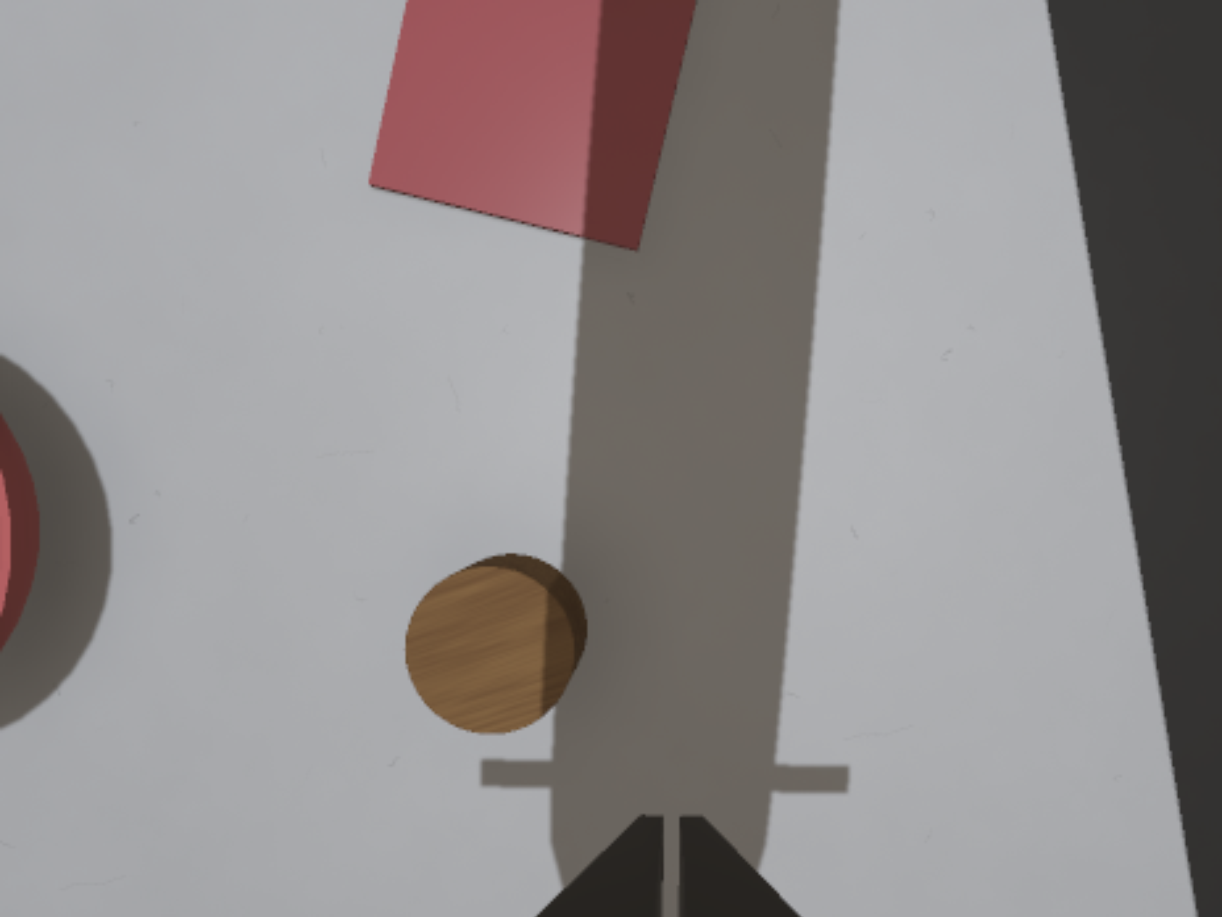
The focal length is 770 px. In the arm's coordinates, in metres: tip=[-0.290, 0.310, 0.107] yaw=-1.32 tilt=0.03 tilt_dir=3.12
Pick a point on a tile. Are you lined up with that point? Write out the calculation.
Tile: pixel (533, 109)
Where the gripper would land: (677, 654)
Offset right in the image ≈ -0.057 m
Offset up in the image ≈ 0.206 m
Image right, in the arm's axes = (cos(yaw), sin(yaw)) = (cos(-1.32), sin(-1.32)) = (0.248, -0.969)
Image up, in the arm's axes = (-sin(yaw), cos(yaw)) = (0.969, 0.248)
Move = offset right × image right + offset up × image up = -0.057 × (0.248, -0.969) + 0.206 × (0.969, 0.248) = (0.185, 0.106) m
Target = tip + move = (-0.290, 0.310) + (0.185, 0.106) = (-0.105, 0.416) m
Length of the move = √(0.185² + 0.106²) = 0.213 m
Lined up (within 0.02 m)? 0.213 ≥ 0.02, so no
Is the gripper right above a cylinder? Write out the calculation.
Cylinder: pixel (496, 644)
Where the gripper would land: (677, 654)
Offset right in the image ≈ -0.063 m
Offset up in the image ≈ 0.012 m
Image right, in the arm's axes = (cos(yaw), sin(yaw)) = (cos(-1.32), sin(-1.32)) = (0.248, -0.969)
Image up, in the arm's axes = (-sin(yaw), cos(yaw)) = (0.969, 0.248)
Move = offset right × image right + offset up × image up = -0.063 × (0.248, -0.969) + 0.012 × (0.969, 0.248) = (-0.004, 0.064) m
Target = tip + move = (-0.290, 0.310) + (-0.004, 0.064) = (-0.294, 0.374) m
Length of the move = √((-0.004)² + 0.064²) = 0.064 m
Lined up (within 0.02 m)? 0.064 ≥ 0.02, so no
